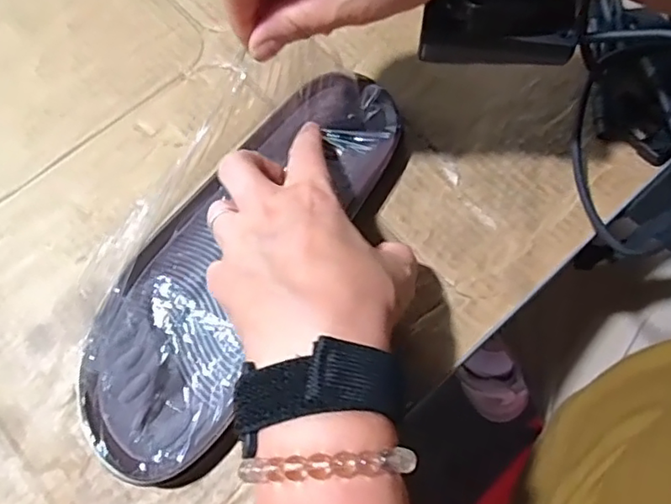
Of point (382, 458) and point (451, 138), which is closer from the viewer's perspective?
point (382, 458)

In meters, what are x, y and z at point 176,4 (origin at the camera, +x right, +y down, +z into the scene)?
(-0.112, -0.174, 0.410)

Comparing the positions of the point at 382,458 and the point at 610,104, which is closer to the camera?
the point at 382,458

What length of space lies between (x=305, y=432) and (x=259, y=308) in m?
0.06

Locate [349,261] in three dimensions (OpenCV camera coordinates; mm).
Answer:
(6, 4, 247)

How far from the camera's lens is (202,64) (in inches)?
15.36

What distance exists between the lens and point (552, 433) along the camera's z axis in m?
0.41

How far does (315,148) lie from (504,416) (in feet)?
2.08

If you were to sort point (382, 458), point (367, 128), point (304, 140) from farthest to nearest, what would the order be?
point (367, 128) > point (304, 140) > point (382, 458)

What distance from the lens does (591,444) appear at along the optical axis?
364mm

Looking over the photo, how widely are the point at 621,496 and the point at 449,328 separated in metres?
0.12

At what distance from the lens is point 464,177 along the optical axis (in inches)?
14.17

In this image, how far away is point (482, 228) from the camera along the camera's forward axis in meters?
0.35

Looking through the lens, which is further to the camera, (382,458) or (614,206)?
(614,206)

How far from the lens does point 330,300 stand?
0.741 ft

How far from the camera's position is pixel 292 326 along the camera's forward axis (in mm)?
221

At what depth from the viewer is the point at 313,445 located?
0.652 ft

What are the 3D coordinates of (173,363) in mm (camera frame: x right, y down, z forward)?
(-87, 60, 313)

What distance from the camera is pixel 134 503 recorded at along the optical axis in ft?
1.00

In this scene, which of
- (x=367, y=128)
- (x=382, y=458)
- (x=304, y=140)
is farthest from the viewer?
(x=367, y=128)

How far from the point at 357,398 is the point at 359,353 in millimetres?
16

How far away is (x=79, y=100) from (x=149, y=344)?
0.590ft

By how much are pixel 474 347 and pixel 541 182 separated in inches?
4.43
